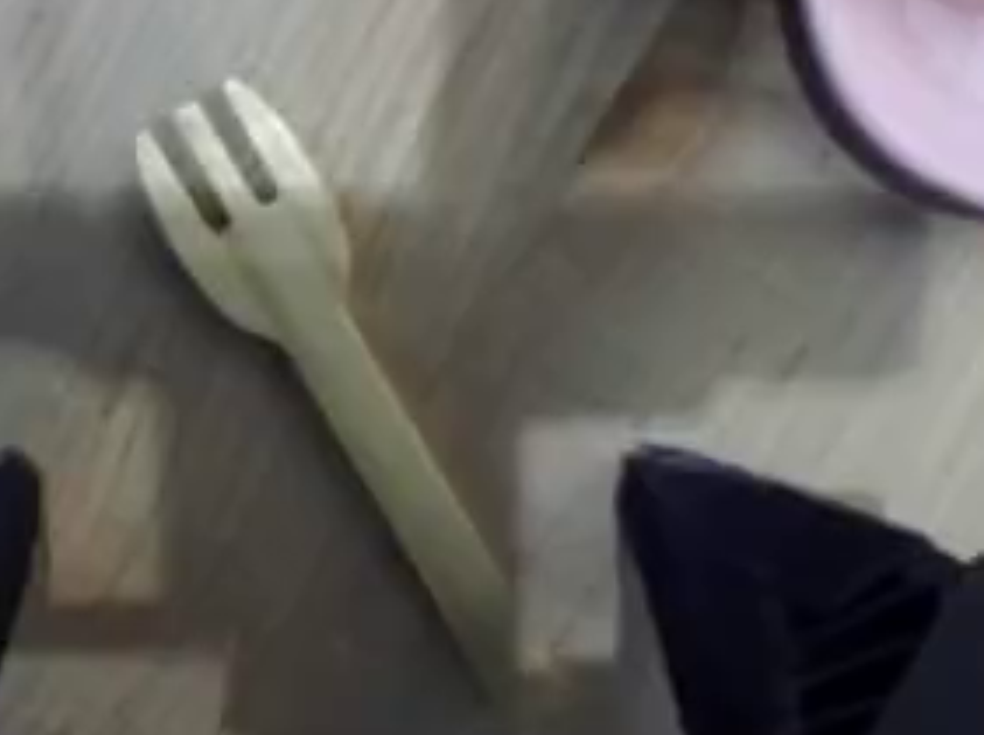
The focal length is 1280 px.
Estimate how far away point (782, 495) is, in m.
0.18
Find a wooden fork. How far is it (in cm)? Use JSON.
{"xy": [253, 225], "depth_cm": 19.8}
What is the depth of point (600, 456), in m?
0.21
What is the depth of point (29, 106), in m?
0.20
